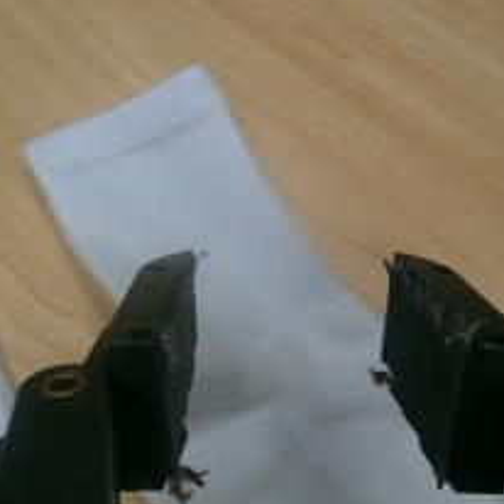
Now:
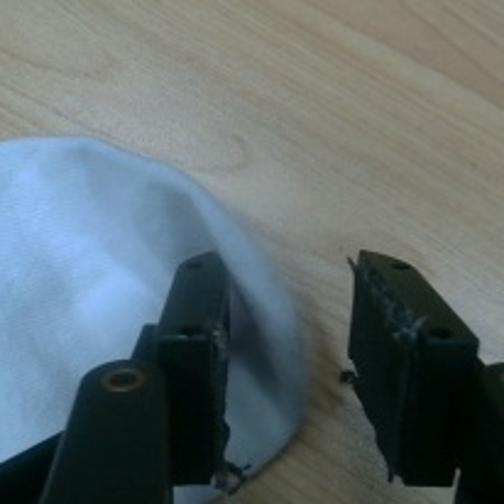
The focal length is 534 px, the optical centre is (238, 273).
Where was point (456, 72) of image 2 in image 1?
out of view
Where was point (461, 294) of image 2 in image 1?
out of view
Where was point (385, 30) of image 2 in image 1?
out of view
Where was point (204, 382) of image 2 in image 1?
on the gripper
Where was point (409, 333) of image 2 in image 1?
on the gripper
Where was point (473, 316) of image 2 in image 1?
out of view
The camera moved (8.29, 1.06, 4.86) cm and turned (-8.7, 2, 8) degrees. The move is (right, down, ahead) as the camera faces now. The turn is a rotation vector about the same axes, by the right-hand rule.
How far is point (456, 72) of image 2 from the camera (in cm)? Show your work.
In image 1: out of view, so can't triangulate
Depth ≈ 14.0 cm
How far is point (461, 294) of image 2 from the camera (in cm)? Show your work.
In image 1: out of view, so can't triangulate
Depth ≈ 12.2 cm
